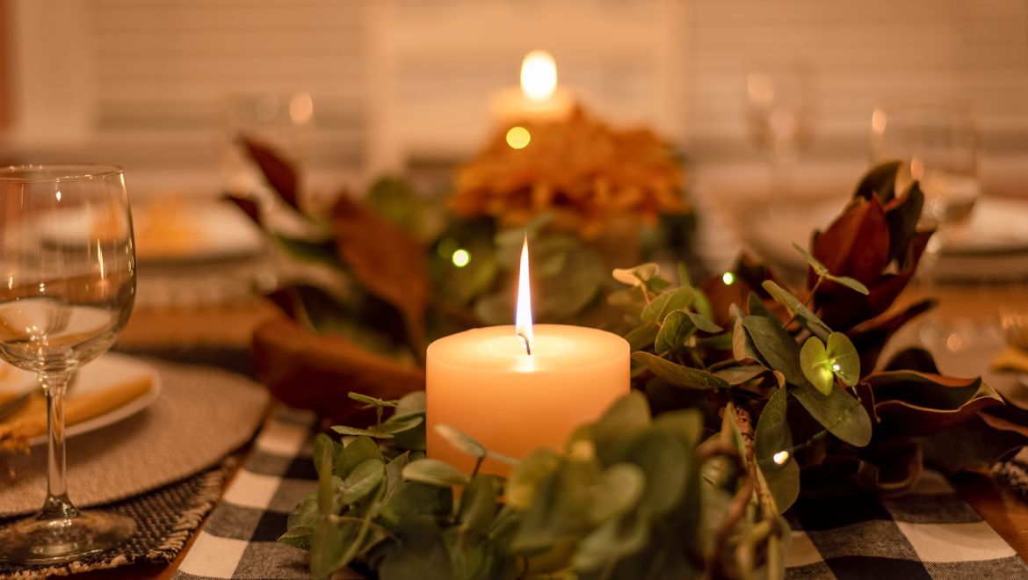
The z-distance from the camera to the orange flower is 968 mm.
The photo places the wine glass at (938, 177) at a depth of 977 mm.
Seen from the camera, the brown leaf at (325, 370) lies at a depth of 816 mm.
